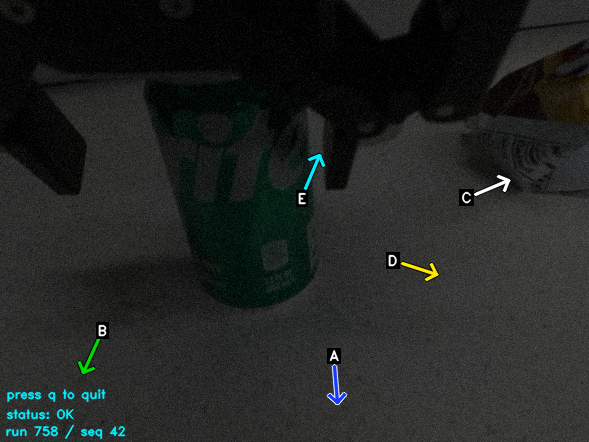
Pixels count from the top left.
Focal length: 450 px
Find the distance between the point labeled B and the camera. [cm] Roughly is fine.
approximately 18 centimetres
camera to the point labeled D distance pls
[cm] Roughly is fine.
approximately 20 centimetres
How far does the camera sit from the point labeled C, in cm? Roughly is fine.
approximately 25 centimetres
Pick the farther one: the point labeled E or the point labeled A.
the point labeled E
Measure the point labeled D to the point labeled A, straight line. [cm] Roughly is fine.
approximately 8 centimetres
